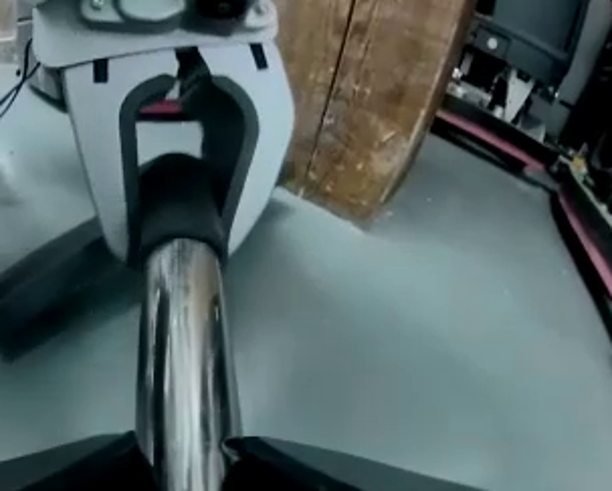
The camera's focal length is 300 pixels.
Depth-wise, of pixel (324, 59) and pixel (132, 33), the nearer is pixel (132, 33).
The distance separating pixel (404, 407) and pixel (55, 415) is roughly 21.0 centimetres.
The range from the camera to pixel (55, 415) is 10.6 centimetres.
